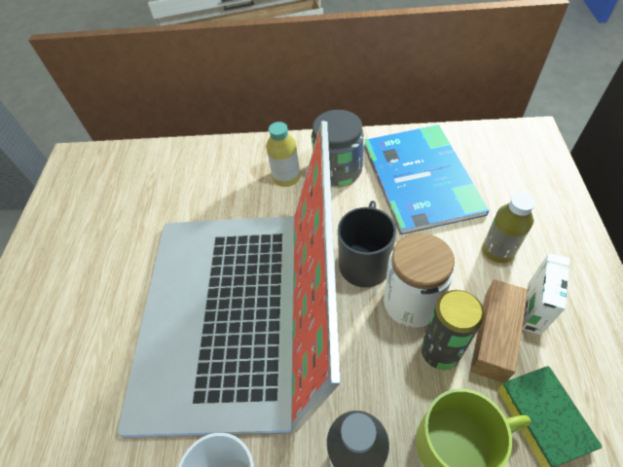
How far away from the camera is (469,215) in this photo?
71.4 cm

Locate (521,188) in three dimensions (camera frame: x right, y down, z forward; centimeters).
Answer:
(35.8, -7.7, 75.0)

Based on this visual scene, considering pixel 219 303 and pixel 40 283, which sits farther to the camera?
pixel 40 283

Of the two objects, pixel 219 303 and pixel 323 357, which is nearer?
pixel 323 357

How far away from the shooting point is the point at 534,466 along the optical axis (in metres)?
0.513

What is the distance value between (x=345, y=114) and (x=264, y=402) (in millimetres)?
464

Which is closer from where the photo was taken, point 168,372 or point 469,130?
point 168,372

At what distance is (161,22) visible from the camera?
215.2 centimetres

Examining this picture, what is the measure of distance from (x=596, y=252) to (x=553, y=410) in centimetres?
27.7

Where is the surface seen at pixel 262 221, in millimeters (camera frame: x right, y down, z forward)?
(-82, -20, 734)

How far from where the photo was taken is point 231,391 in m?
0.575

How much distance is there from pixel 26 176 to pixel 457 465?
6.019 ft

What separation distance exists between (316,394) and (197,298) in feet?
0.978

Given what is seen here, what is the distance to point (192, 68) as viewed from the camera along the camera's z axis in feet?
2.958

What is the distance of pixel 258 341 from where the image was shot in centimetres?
61.2

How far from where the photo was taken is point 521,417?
1.572ft

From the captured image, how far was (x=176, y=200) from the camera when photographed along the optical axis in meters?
0.790
